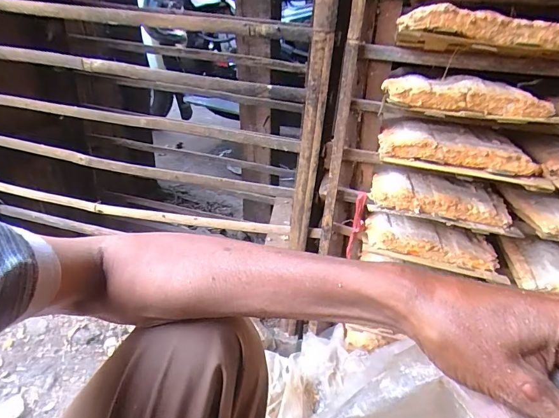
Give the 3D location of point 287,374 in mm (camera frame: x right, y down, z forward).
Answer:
(15, 330, 737)

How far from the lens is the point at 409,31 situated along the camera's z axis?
0.497m

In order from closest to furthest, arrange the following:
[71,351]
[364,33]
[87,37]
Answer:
[364,33] < [71,351] < [87,37]

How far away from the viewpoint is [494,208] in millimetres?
589

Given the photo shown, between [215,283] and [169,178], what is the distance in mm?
545

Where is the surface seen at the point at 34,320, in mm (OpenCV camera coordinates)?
(-646, 295, 978)

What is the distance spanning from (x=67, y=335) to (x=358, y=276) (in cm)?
95.4

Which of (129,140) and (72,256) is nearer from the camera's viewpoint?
(72,256)

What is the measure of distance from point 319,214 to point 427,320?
49.8 centimetres

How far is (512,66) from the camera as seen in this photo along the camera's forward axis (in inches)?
20.87

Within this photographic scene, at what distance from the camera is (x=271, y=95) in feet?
2.243

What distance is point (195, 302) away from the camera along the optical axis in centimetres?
28.9

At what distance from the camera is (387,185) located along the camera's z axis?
0.636 metres

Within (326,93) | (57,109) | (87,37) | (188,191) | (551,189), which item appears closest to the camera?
(551,189)

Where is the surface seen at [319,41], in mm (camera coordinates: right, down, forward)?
(65, -274, 609)

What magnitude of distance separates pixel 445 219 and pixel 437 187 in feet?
0.238

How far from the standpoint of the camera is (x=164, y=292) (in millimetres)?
291

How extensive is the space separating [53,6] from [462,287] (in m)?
0.802

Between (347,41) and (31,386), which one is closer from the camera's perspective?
(347,41)

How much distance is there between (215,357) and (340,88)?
0.489m

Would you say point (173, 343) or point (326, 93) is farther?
point (326, 93)

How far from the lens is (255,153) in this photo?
3.835ft

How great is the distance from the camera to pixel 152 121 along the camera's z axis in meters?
0.758
